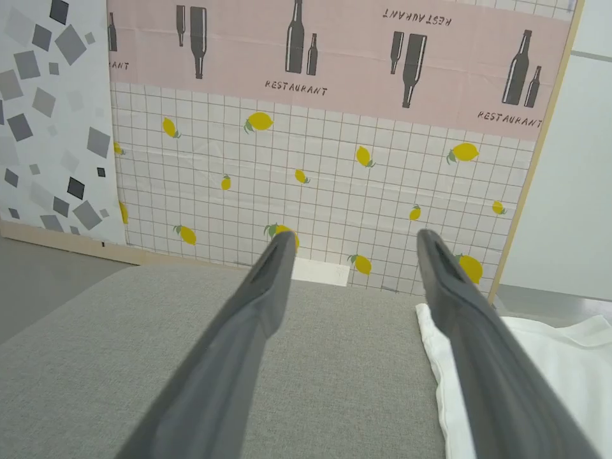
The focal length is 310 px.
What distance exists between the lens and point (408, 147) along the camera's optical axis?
870 millimetres

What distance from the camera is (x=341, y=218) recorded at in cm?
99.5

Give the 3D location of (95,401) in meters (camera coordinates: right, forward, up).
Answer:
(-0.187, 0.299, -0.153)

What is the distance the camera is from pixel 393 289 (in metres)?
1.039

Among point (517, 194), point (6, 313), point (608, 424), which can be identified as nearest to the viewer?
point (608, 424)

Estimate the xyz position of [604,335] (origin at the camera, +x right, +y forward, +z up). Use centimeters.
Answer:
(41.5, 38.7, -15.0)

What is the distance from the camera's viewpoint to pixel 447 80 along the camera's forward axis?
0.787 m

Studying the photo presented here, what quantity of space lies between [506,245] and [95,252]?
4.770 feet

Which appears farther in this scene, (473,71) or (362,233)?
(362,233)

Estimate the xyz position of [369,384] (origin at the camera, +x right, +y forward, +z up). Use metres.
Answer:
(0.064, 0.319, -0.158)

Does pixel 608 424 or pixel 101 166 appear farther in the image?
pixel 101 166

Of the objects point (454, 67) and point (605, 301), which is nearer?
point (454, 67)

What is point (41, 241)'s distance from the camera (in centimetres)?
130.8

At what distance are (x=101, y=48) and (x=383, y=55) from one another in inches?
32.03

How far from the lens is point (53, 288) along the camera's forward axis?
1096mm

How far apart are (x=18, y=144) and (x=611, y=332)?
1663 millimetres

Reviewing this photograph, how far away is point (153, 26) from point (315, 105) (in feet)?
1.645

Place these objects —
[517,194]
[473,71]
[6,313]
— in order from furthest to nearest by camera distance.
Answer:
[6,313]
[517,194]
[473,71]

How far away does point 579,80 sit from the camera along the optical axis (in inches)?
33.25

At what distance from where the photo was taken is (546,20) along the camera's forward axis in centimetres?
68.8

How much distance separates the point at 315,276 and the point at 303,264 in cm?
8.1

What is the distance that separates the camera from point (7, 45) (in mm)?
1008

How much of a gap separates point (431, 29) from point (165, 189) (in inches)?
36.89
